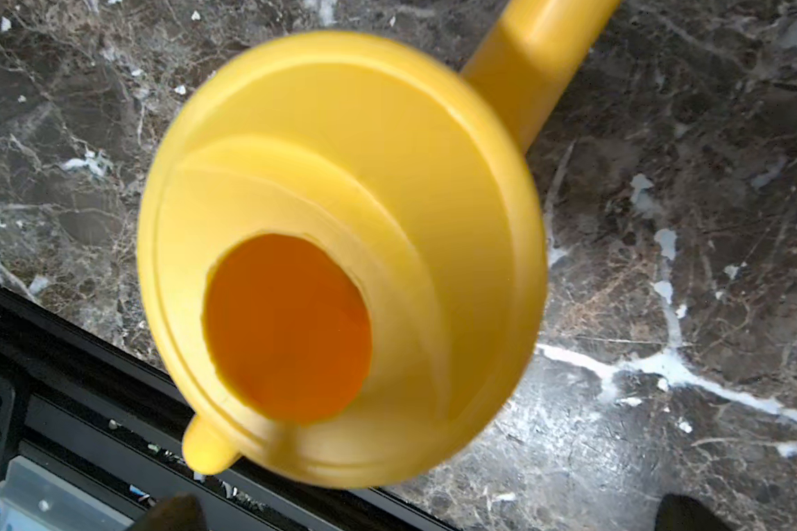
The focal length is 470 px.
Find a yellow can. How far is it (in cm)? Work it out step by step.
Position in the image: (338, 165)
Opposite edges: (196, 92), (538, 200)
Apparent size = √((538 − 196)² + (200 − 92)²) = 359 px
Actual size ≈ 7.5 cm
Distance = focal length × actual size ÷ apparent size = 470 × 7.5 ÷ 359 = 9.8 cm
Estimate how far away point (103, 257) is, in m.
0.253
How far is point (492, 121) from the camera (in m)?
0.091
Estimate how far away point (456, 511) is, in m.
0.232
